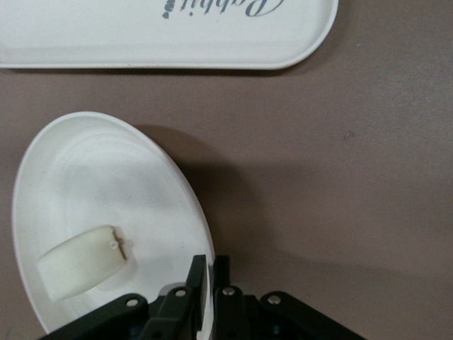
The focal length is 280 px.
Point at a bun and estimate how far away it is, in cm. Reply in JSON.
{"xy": [83, 258], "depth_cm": 18.7}
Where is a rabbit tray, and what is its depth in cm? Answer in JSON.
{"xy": [162, 32], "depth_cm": 19.4}
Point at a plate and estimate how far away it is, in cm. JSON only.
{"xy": [99, 191], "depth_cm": 21.0}
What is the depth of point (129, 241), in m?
0.207
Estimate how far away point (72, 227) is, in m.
0.226
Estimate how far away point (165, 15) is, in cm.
19.2
